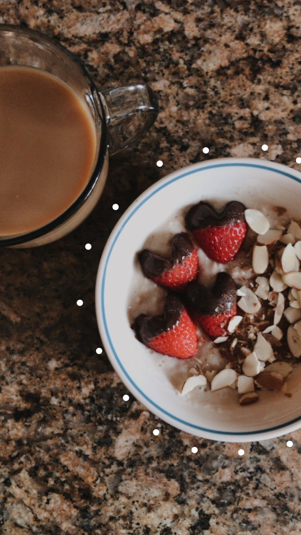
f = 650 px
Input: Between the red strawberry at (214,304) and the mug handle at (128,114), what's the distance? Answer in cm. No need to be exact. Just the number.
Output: 10
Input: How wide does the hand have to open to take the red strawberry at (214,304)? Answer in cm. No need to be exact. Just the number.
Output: 3
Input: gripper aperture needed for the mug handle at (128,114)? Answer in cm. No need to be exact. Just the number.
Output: 3
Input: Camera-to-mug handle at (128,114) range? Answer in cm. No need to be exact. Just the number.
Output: 31
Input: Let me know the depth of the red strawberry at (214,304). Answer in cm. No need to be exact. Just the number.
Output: 32
